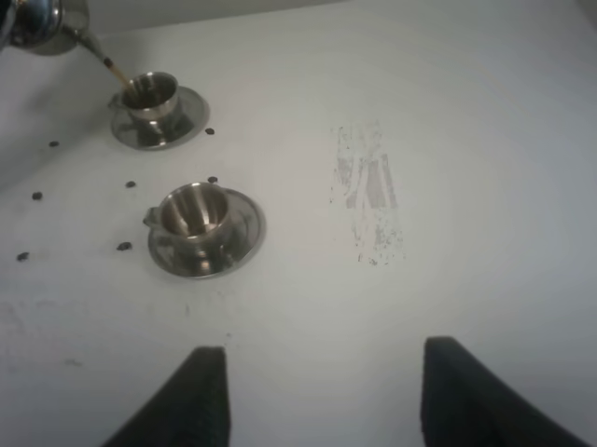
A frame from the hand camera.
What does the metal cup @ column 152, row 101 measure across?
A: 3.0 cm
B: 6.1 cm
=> B
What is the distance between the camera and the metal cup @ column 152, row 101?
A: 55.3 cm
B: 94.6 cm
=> A
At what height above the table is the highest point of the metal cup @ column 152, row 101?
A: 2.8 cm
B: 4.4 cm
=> B
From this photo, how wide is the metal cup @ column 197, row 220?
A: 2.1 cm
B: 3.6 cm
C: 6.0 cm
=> C
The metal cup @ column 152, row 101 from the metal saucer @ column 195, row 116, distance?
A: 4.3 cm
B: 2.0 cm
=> A
